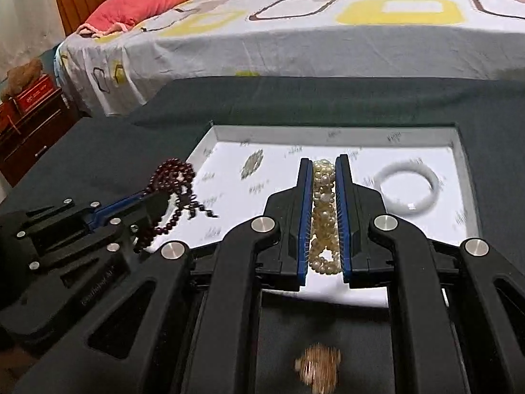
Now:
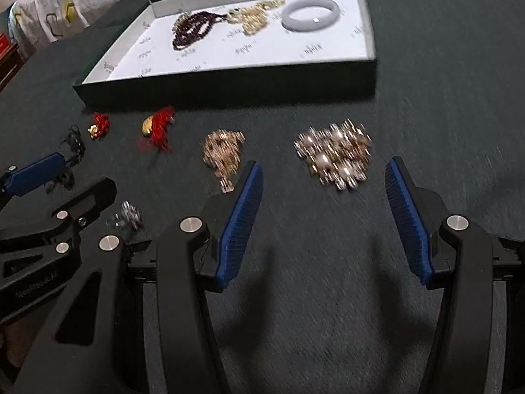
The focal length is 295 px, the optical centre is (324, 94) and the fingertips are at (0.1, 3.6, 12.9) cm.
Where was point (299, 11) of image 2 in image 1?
[392, 180]
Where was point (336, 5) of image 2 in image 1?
[434, 176]
